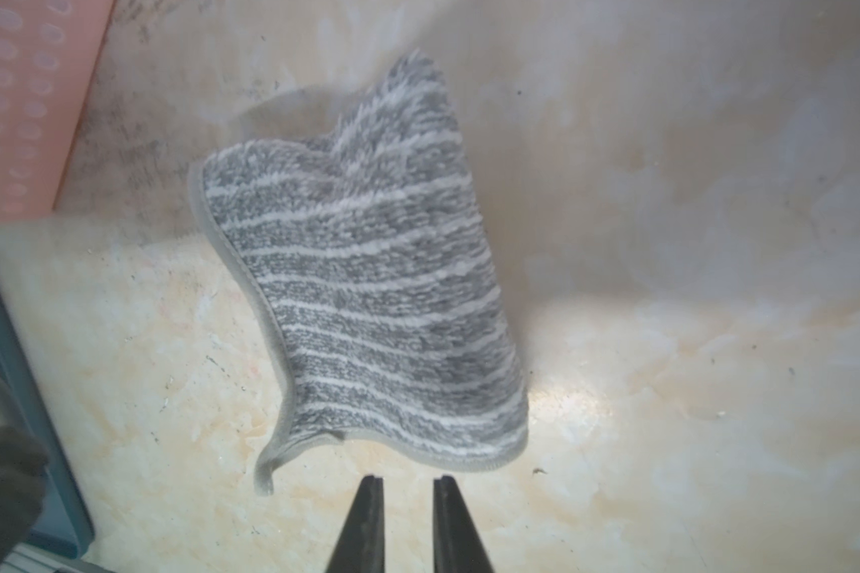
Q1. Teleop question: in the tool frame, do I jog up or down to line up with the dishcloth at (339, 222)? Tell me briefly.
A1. You'd move up.

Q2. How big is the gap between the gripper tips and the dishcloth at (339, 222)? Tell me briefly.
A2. 3.0 in from the fingertips.

